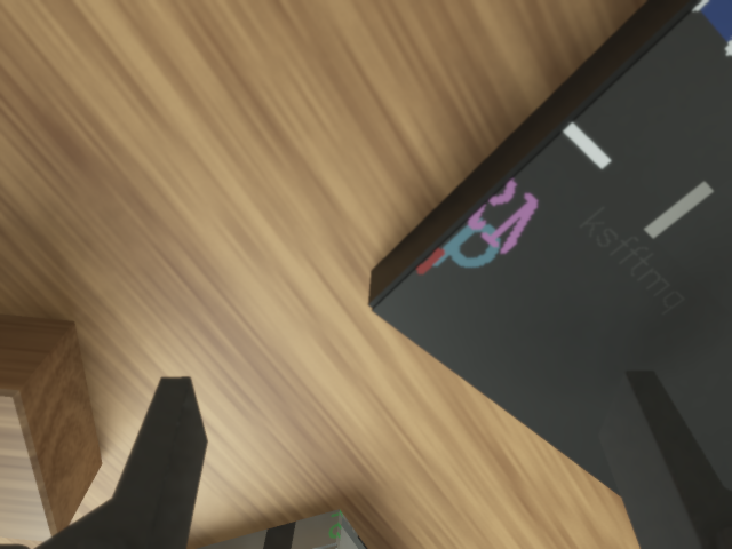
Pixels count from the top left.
Which one's further back, the surface at column 8, row 8 or the surface at column 255, row 272? Answer: the surface at column 255, row 272
Is the distance from the camera to the surface at column 636, row 227 greater than the distance to the surface at column 501, row 484? Answer: no
Please tell me the depth of the surface at column 368, row 451 as seen from the camera. Answer in centimetres. No need to be exact. Answer: around 16 cm
How far does the surface at column 499, row 34 sit from the surface at column 501, row 484? Answer in centimetres. No need to be exact. Answer: around 11 cm
Is the surface at column 499, row 34 more distant from the camera than 5.1 cm? Answer: yes
How far back from the lens is the surface at column 327, row 46? Answer in centimetres. No need to be exact. Answer: around 11 cm
